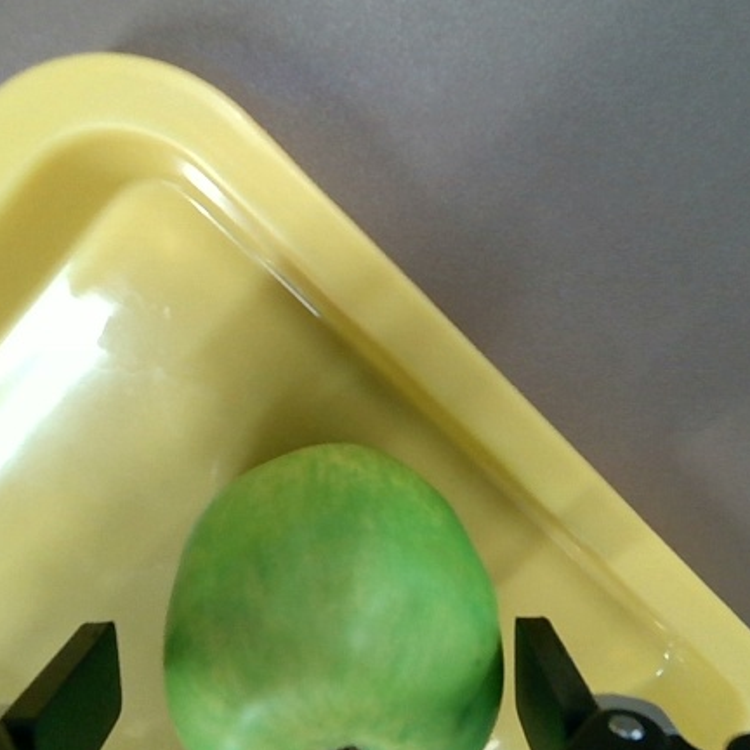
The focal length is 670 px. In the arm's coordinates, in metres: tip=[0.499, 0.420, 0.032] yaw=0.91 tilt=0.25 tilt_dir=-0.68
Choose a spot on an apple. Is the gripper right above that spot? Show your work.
Apple: at (332, 622)
Spot straight below the gripper: (317, 632)
Offset right in the picture: about 0.006 m
Offset up in the picture: about 0.030 m
Picture right, in the arm's axes = (cos(yaw), sin(yaw)) = (cos(0.91), sin(0.91)) = (0.614, 0.790)
Picture up, in the arm's axes = (-sin(yaw), cos(yaw)) = (-0.790, 0.614)
Move = offset right * picture right + offset up * picture up = 0.006 * (0.614, 0.790) + 0.030 * (-0.790, 0.614) = (-0.020, 0.023) m
New position = tip + move = (0.499, 0.420) + (-0.020, 0.023) = (0.479, 0.443) m
Length of the move = sqrt((-0.020)^2 + 0.023^2) = 0.030 m
Lined up (within 0.02 m)? 0.030 >= 0.02, so no
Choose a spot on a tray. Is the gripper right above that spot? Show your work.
Tray: at (63, 368)
Spot straight below the gripper: (317, 632)
Offset right in the picture: about -0.065 m
Offset up in the picture: about 0.059 m
Picture right, in the arm's axes = (cos(yaw), sin(yaw)) = (cos(0.91), sin(0.91)) = (0.614, 0.790)
Picture up, in the arm's axes = (-sin(yaw), cos(yaw)) = (-0.790, 0.614)
Move = offset right * picture right + offset up * picture up = -0.065 * (0.614, 0.790) + 0.059 * (-0.790, 0.614) = (-0.087, -0.015) m
New position = tip + move = (0.499, 0.420) + (-0.087, -0.015) = (0.412, 0.405) m
Length of the move = sqrt((-0.087)^2 + (-0.015)^2) = 0.088 m
Lined up (within 0.02 m)? 0.088 >= 0.02, so no
